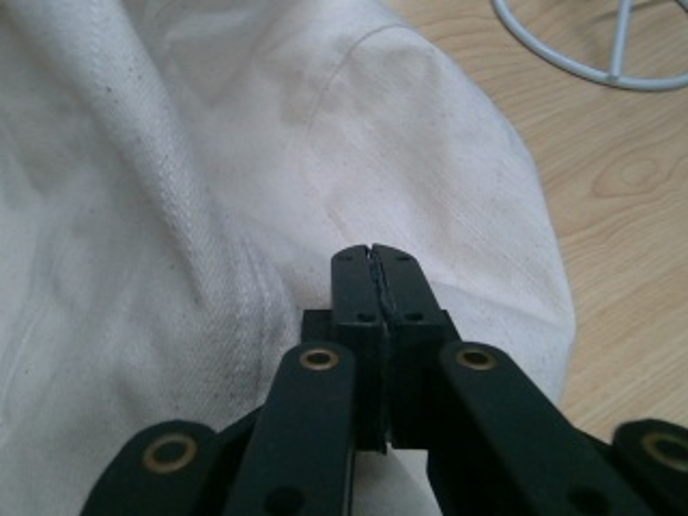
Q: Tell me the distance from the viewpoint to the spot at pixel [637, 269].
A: 7.9 in
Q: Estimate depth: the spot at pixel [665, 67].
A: 10.8 in
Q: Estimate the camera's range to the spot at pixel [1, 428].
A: 5.0 in
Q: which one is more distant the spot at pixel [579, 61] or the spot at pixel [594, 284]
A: The spot at pixel [579, 61]
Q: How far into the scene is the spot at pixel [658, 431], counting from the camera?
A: 2.4 in
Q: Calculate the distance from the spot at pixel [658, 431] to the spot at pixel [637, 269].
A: 6.5 in
